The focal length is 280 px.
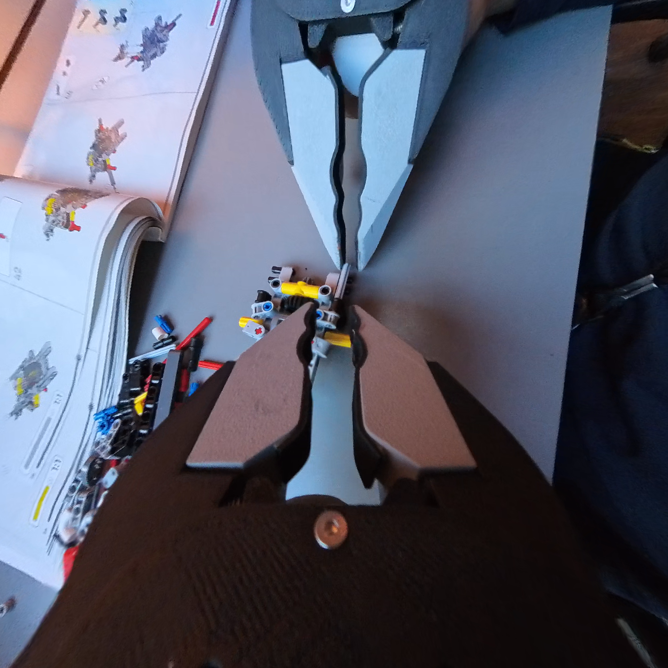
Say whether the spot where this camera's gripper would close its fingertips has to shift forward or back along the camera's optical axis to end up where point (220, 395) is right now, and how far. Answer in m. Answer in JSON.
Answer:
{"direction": "back", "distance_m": 0.070}

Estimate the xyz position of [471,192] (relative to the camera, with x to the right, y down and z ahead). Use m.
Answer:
(0.089, -0.092, 0.183)

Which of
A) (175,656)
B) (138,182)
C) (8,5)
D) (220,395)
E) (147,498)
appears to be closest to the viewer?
(175,656)

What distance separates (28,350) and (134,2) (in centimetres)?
36.5

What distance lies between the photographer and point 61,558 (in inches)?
7.35

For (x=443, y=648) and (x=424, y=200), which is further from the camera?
(x=424, y=200)

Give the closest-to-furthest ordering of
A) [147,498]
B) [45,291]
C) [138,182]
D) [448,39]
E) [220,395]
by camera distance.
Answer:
[147,498]
[220,395]
[448,39]
[45,291]
[138,182]

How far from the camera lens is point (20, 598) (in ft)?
0.621

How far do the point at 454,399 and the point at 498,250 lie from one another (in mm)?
133

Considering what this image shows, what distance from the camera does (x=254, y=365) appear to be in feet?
0.306

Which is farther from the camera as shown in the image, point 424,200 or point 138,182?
point 138,182

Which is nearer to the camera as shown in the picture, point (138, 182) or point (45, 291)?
point (45, 291)

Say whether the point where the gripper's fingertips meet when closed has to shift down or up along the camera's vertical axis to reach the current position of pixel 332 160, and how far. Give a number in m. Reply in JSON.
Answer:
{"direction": "up", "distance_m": 0.074}

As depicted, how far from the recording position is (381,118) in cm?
13.1

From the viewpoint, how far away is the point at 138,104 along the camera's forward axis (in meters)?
0.257

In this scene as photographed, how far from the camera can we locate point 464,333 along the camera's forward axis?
167 mm

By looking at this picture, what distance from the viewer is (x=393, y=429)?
7.2cm

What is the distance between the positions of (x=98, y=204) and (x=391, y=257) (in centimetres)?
20.7

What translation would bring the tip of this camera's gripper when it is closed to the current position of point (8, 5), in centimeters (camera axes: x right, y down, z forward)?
(-40.8, -39.8, 20.0)

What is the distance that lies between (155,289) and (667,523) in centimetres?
34.8

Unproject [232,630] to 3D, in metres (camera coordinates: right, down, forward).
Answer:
(-0.014, 0.042, 0.039)

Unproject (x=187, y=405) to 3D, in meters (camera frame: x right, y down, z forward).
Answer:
(-0.041, 0.020, 0.079)

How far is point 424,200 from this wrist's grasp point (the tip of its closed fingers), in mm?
103

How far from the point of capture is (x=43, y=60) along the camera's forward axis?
31.2 centimetres

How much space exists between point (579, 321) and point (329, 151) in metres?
0.175

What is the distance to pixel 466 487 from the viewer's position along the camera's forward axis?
0.060 m

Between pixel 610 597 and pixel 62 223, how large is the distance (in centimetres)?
50.8
